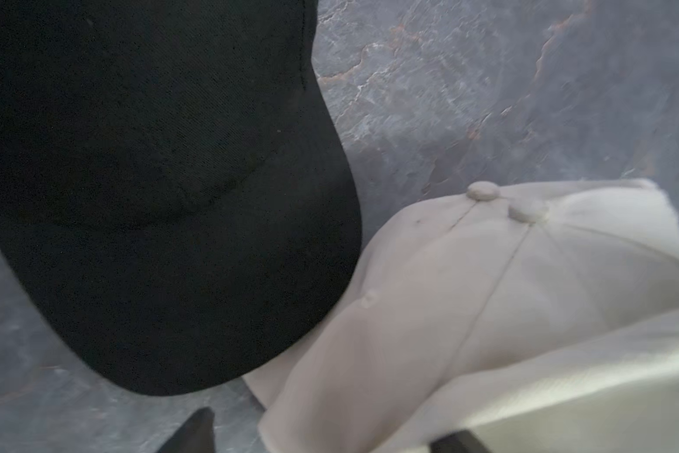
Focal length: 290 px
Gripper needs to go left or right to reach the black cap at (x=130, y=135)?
left
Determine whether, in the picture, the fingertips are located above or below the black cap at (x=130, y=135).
below
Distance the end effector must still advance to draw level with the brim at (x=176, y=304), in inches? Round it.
roughly 2 in
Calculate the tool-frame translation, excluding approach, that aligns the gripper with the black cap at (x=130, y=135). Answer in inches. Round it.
3 in to the left and 3 in up
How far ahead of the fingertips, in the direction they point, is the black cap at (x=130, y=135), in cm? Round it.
roughly 5 cm
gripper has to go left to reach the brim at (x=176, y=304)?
yes
